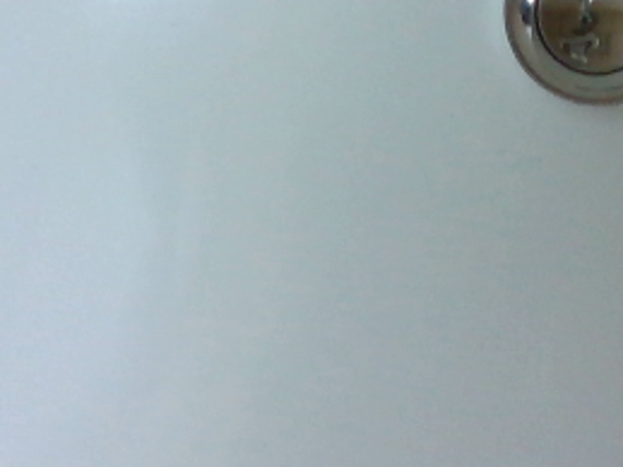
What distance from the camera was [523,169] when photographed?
0.997 ft

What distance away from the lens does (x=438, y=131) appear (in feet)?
0.991

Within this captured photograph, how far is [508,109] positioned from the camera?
0.985ft

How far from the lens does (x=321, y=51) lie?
30.3 cm

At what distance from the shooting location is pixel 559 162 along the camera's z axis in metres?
0.303

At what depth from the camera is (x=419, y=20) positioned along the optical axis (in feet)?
0.962
